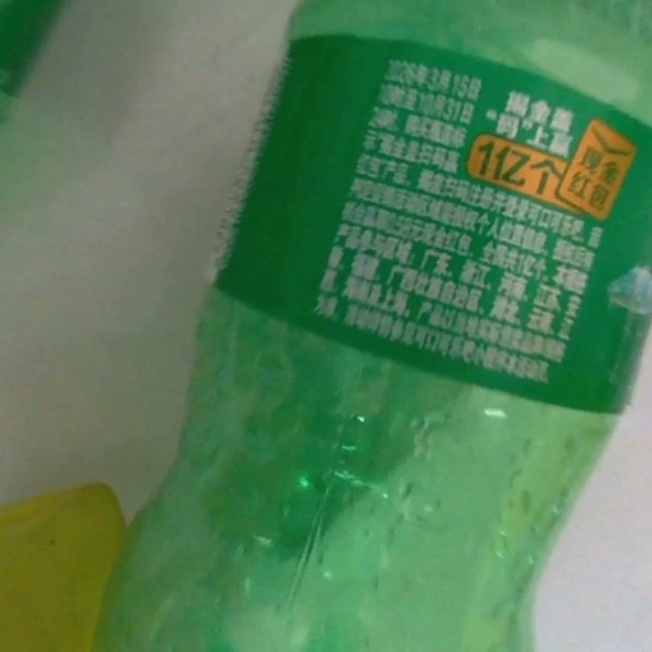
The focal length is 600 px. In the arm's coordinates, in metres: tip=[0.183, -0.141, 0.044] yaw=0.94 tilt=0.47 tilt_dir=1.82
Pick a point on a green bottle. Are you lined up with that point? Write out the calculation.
Green bottle: at (441, 309)
Where the gripper would land: (377, 452)
Offset right in the picture ~ -0.007 m (measured parallel to the ground, though from here the point appears right of the landing spot)
Offset up in the picture ~ 0.036 m
Picture right, in the arm's axes = (cos(yaw), sin(yaw)) = (cos(0.94), sin(0.94)) = (0.590, 0.808)
Picture up, in the arm's axes = (-sin(yaw), cos(yaw)) = (-0.808, 0.590)
Move = offset right * picture right + offset up * picture up = -0.007 * (0.590, 0.808) + 0.036 * (-0.808, 0.590) = (-0.033, 0.016) m
New position = tip + move = (0.183, -0.141) + (-0.033, 0.016) = (0.150, -0.125) m
Distance to move = sqrt((-0.033)**2 + 0.016**2) = 0.037 m
Lined up (within 0.02 m)? 0.037 >= 0.02, so no
